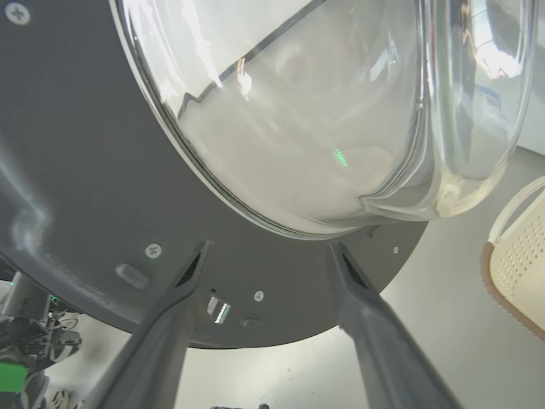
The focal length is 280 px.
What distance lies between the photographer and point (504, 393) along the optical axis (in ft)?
1.246

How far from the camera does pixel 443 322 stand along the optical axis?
0.476 m

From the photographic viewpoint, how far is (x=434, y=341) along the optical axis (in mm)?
470

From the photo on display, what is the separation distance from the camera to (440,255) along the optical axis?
0.535 m

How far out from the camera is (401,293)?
54.7 centimetres

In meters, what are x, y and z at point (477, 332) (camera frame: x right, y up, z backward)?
(0.323, -0.202, -0.438)

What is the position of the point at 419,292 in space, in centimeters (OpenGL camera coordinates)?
(27.5, -16.5, -52.5)

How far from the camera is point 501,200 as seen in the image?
515 millimetres

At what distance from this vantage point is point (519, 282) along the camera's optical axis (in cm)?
32.6

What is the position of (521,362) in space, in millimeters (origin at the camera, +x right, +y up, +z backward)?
(351, -222, -386)

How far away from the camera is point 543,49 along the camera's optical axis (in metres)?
0.318

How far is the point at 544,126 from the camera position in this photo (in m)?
0.417
